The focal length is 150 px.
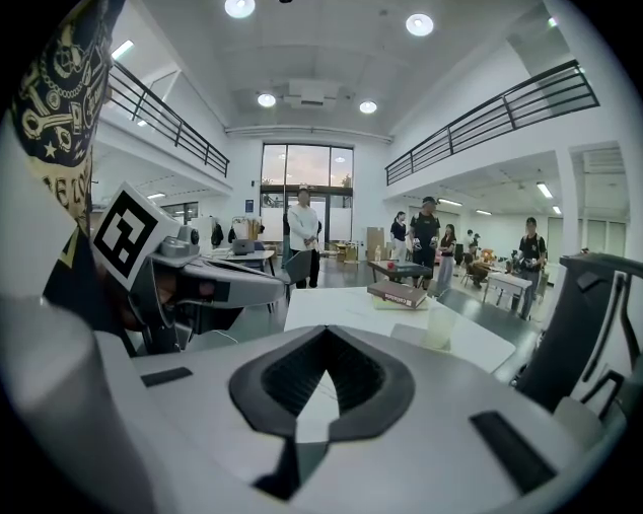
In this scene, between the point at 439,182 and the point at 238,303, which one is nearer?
the point at 238,303

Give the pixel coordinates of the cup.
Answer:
[439,326]

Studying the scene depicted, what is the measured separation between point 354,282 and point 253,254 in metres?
2.387

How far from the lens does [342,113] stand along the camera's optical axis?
4260 millimetres

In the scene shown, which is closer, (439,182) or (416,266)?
(416,266)

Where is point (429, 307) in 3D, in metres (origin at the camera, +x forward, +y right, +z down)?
(0.576, 0.476, 0.226)

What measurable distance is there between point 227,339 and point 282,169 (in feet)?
20.078

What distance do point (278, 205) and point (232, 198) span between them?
6.109ft

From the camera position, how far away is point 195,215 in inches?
213.67

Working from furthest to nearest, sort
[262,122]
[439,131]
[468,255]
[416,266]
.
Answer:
[262,122] > [468,255] > [439,131] > [416,266]

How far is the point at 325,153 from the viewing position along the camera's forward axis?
5.661 m

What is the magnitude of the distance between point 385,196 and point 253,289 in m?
6.604

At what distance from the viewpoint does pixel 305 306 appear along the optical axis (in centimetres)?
64.4

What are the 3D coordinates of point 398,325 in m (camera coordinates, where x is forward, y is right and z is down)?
(0.455, 0.254, 0.231)

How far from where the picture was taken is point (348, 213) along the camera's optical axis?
6.093 meters

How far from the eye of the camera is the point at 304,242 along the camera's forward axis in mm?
2632

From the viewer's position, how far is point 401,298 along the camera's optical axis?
57.9 cm

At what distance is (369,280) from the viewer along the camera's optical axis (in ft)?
12.169
